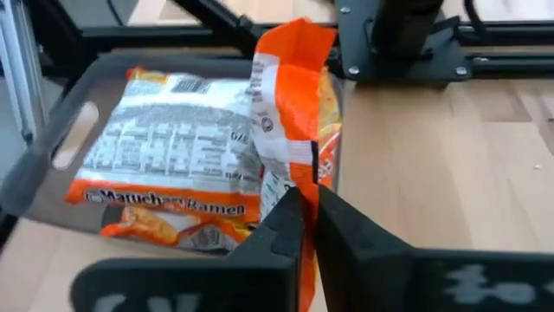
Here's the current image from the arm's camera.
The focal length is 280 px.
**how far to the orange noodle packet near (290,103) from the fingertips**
The orange noodle packet near (290,103) is 0.039m away.

